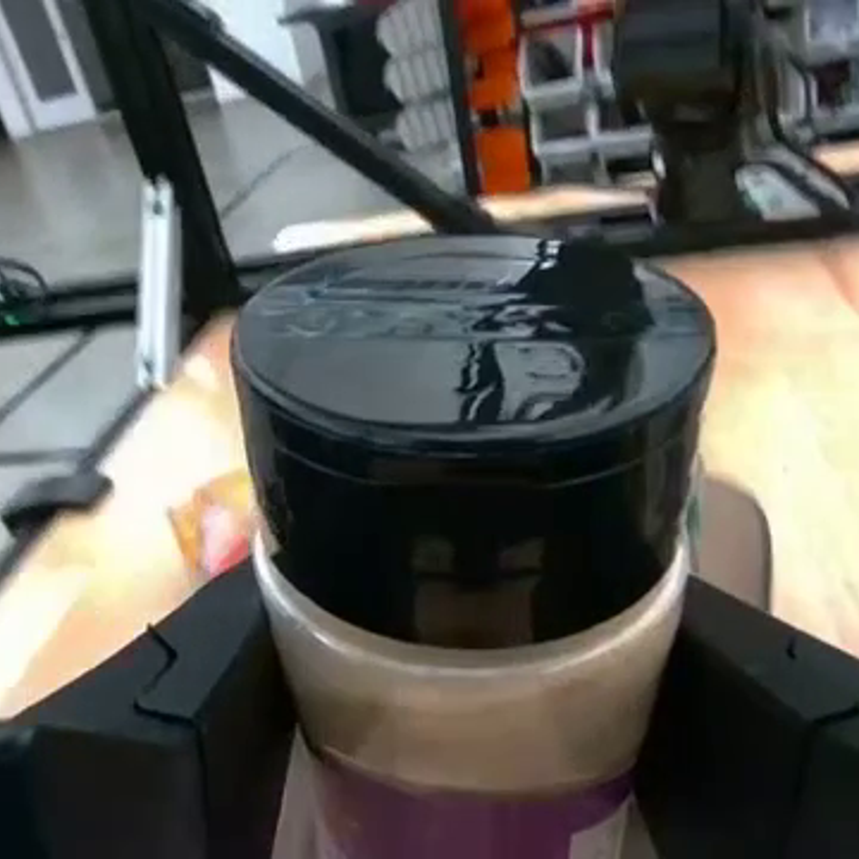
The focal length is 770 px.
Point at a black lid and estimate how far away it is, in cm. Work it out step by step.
Location: (471, 371)
Endpoints: (246, 437), (695, 437)
Apparent size = 695 - 246 = 449 px
Physical size ≈ 3.9 cm
Depth = focal length × physical size / apparent size = 770 × 3.9 / 449 = 6.7 cm
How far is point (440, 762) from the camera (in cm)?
7.2
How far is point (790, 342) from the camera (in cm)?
40.3
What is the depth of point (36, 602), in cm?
35.6
